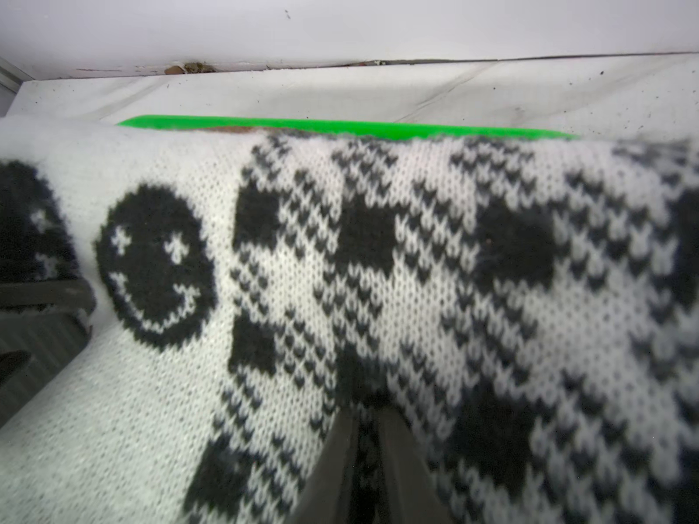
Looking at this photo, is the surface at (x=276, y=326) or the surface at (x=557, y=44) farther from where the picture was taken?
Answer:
The surface at (x=557, y=44)
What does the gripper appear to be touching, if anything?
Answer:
It appears to be touching the knitted fabric.
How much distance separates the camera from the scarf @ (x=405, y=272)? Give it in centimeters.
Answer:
9.1 cm
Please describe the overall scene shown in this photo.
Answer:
A black and white knitted fabric with a checked pattern and smiling faces fills most of the view. Behind it, the edge of a bright green object rests on a pale surface with grey marbling, next to a white vertical surface. Dark gripper parts appear at the left and bottom edges.
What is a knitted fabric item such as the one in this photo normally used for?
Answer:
Wearing for warmth
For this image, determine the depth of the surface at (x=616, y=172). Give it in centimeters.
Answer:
6.9 cm
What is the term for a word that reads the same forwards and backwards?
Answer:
A palindrome
